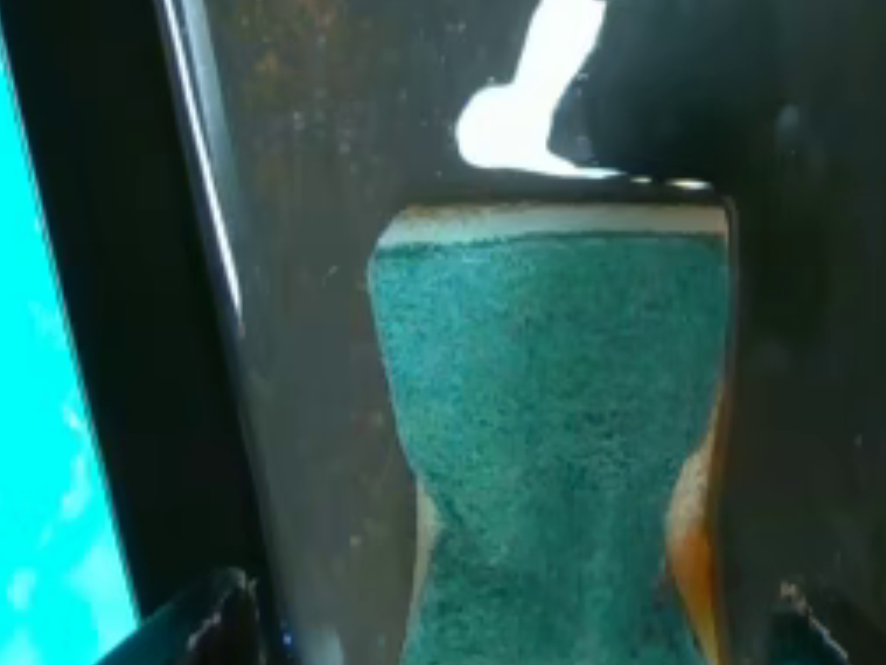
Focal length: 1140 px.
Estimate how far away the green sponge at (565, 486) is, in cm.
18.7
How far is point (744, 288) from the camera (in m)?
0.197
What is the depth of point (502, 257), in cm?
17.5
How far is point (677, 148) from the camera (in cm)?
19.5
